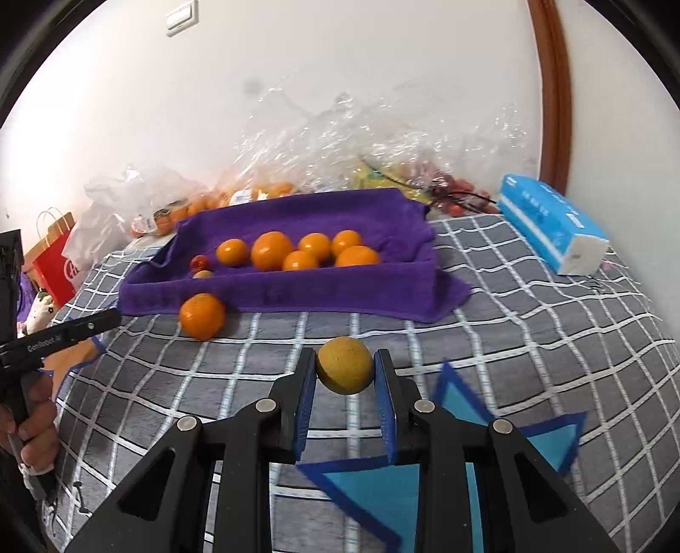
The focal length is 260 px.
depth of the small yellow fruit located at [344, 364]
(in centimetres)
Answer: 10.5
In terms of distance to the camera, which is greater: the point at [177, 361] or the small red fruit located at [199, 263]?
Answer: small red fruit located at [199, 263]
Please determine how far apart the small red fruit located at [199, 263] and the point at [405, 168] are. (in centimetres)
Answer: 32.0
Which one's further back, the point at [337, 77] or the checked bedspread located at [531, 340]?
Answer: point at [337, 77]
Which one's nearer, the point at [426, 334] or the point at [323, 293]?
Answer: point at [426, 334]
